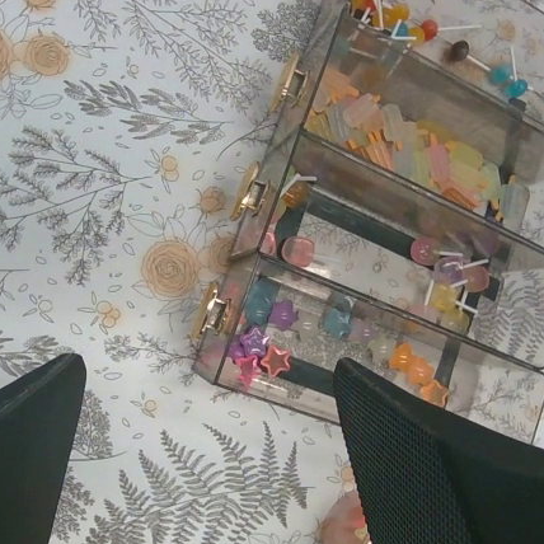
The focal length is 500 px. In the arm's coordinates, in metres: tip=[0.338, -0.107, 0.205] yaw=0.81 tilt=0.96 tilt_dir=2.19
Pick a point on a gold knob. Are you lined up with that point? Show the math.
Gold knob: pixel (291, 78)
Going straight down, the gripper lands at: (133, 352)
Offset right in the image ≈ 0.096 m
Offset up in the image ≈ 0.181 m
Image right, in the arm's axes = (cos(yaw), sin(yaw)) = (cos(0.81), sin(0.81)) = (0.689, 0.724)
Image up, in the arm's axes = (-sin(yaw), cos(yaw)) = (-0.724, 0.689)
Move = offset right · image right + offset up · image up = 0.096 · (0.689, 0.724) + 0.181 · (-0.724, 0.689) = (-0.065, 0.194) m
New position = tip + move = (0.338, -0.107) + (-0.065, 0.194) = (0.273, 0.087) m
Distance to move = √((-0.065)² + 0.194²) = 0.205 m
Lined up (within 0.02 m)? 0.205 ≥ 0.02, so no
